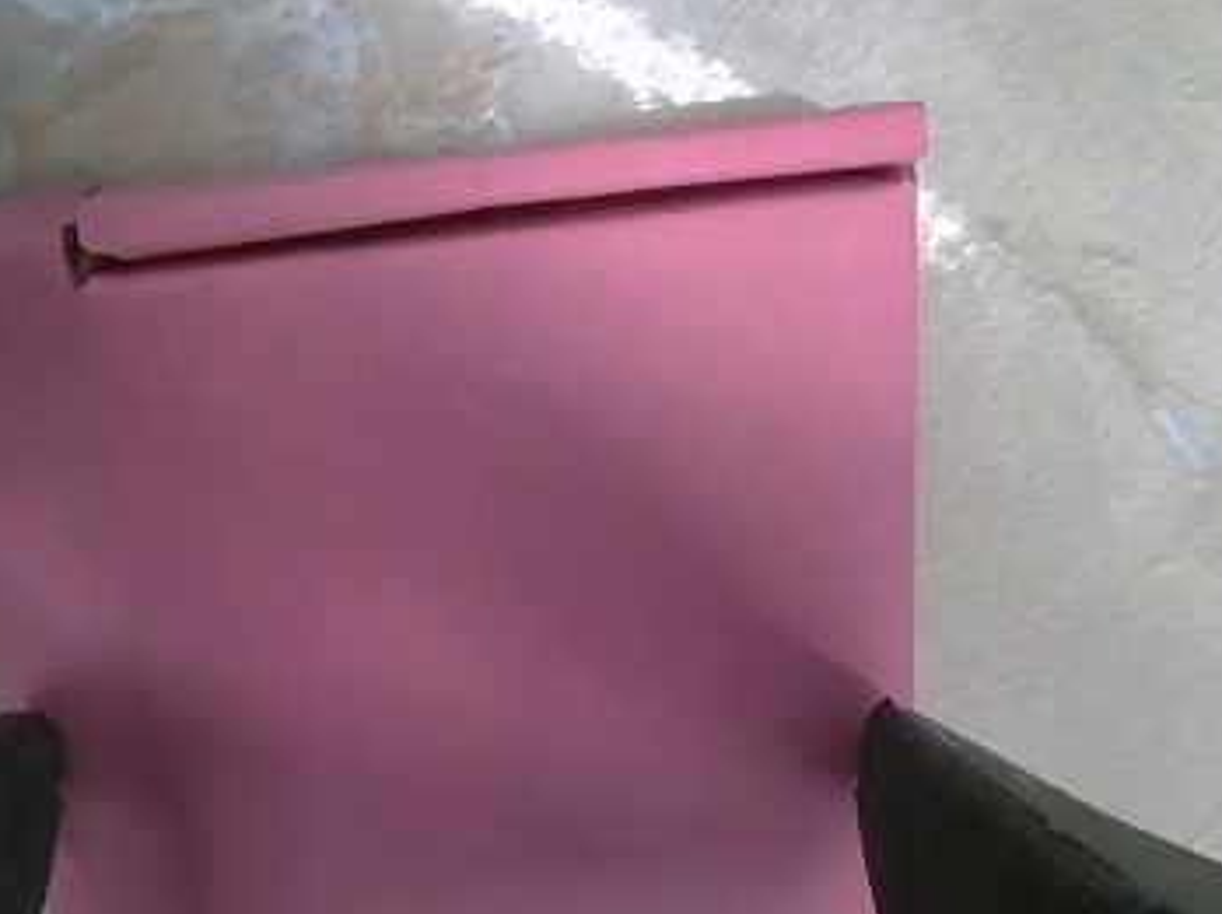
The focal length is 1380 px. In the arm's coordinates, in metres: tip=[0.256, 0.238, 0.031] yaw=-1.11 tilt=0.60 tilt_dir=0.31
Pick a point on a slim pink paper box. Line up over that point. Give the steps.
Slim pink paper box: at (432, 523)
Spot straight below the gripper: (452, 736)
Error right in the picture ~ -0.002 m
Error up in the picture ~ 0.025 m
Picture right, in the arm's axes = (cos(yaw), sin(yaw)) = (cos(-1.11), sin(-1.11)) = (0.445, -0.896)
Picture up, in the arm's axes = (-sin(yaw), cos(yaw)) = (0.896, 0.445)
Move = error right * picture right + error up * picture up = -0.002 * (0.445, -0.896) + 0.025 * (0.896, 0.445) = (0.022, 0.013) m
Goal = tip + move = (0.256, 0.238) + (0.022, 0.013) = (0.278, 0.251) m
Distance to move = sqrt(0.022**2 + 0.013**2) = 0.026 m
Lined up already (within 0.02 m)? 0.026 >= 0.02, so no
